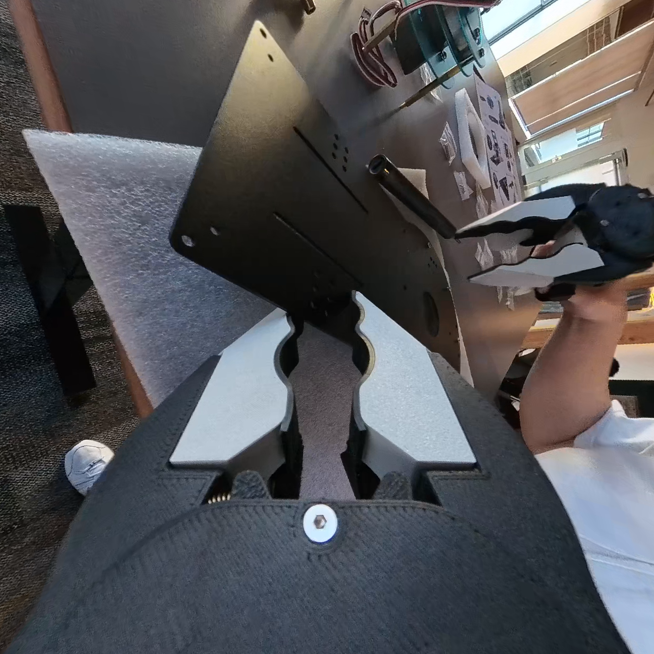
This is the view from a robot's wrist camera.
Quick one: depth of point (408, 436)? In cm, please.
6.9 cm.

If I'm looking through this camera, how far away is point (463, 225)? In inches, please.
16.1 in.

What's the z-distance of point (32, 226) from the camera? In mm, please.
836 mm.

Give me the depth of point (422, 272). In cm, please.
24.7 cm.

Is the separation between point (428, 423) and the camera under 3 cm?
Nope.

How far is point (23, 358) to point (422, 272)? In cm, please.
108.9 cm.

